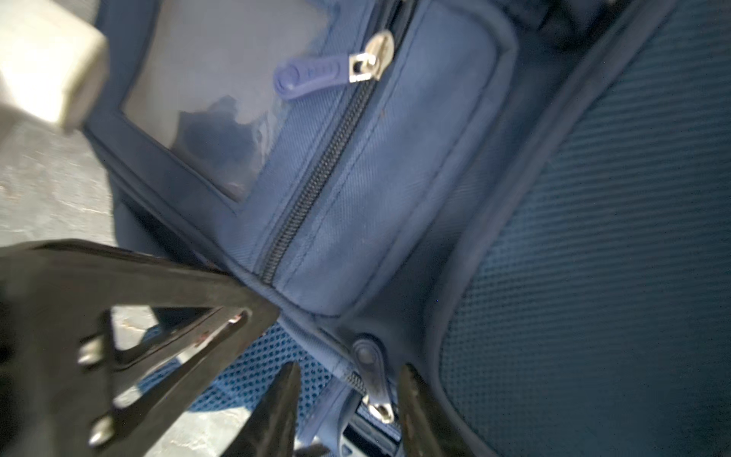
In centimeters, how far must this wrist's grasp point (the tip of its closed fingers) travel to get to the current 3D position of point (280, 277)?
4.6

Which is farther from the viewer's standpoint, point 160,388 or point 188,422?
point 188,422

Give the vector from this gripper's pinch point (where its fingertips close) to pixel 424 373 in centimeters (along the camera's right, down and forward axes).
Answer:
(2.7, -0.1, -0.2)

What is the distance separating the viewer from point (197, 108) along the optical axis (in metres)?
0.116

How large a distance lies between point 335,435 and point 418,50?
15.4 cm

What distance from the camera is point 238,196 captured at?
11.8 centimetres

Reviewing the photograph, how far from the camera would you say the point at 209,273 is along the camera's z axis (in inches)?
3.88

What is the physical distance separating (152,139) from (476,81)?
14.4cm

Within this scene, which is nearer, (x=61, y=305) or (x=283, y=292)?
(x=61, y=305)

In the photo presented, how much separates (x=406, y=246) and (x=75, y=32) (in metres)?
0.117

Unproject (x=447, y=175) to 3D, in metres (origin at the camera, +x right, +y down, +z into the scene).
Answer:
(0.032, -0.016, 0.086)

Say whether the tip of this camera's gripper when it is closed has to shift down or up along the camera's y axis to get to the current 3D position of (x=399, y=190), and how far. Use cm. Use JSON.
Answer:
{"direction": "up", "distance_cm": 6.3}

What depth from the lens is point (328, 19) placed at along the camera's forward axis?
9.7 cm

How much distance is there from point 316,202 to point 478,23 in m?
0.076

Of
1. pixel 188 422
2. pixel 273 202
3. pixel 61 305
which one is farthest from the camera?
pixel 188 422

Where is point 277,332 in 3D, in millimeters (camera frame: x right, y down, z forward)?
(-37, 49, 129)

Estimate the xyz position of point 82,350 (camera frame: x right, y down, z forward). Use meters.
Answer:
(-0.075, 0.032, 0.071)

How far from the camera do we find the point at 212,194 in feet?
0.400

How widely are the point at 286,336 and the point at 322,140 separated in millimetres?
89

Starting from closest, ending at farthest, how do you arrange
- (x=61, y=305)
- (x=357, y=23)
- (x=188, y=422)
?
1. (x=61, y=305)
2. (x=357, y=23)
3. (x=188, y=422)

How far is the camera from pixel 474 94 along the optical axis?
0.080 metres

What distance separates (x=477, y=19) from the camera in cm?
7.8

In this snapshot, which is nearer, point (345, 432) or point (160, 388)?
point (160, 388)

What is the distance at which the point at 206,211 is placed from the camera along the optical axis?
0.123m

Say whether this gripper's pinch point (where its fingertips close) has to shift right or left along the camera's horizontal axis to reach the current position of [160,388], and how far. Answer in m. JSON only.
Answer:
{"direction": "left", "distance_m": 0.067}

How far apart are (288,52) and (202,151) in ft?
0.190

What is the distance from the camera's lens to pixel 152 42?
0.121m
